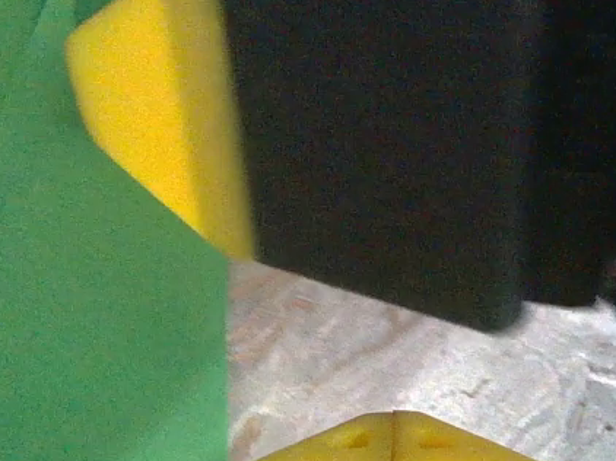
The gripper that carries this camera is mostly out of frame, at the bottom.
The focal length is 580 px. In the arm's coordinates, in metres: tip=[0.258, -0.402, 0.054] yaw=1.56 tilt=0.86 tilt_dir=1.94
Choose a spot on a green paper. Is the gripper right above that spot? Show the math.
Green paper: at (69, 362)
Spot straight below the gripper: (256, 380)
Error right in the picture ≈ -0.035 m
Error up in the picture ≈ 0.015 m
Picture right, in the arm's axes = (cos(yaw), sin(yaw)) = (cos(1.56), sin(1.56)) = (0.011, 1.000)
Picture up, in the arm's axes = (-sin(yaw), cos(yaw)) = (-1.000, 0.011)
Move = error right × picture right + error up × picture up = -0.035 × (0.011, 1.000) + 0.015 × (-1.000, 0.011) = (-0.015, -0.035) m
Target = tip + move = (0.258, -0.402) + (-0.015, -0.035) = (0.243, -0.437) m
Length of the move = √((-0.015)² + (-0.035)²) = 0.038 m
Lined up (within 0.02 m)? 0.038 ≥ 0.02, so no
